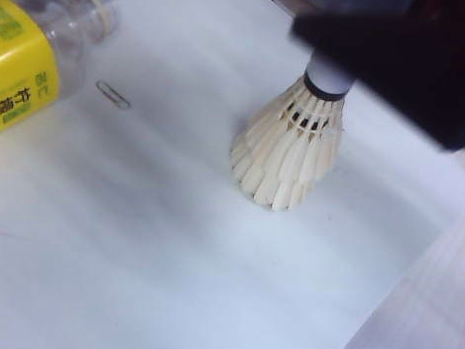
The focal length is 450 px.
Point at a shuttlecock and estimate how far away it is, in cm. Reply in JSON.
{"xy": [287, 148], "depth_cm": 27.4}
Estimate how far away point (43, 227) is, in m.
0.25
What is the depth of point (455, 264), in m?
0.41
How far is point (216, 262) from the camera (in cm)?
27.4
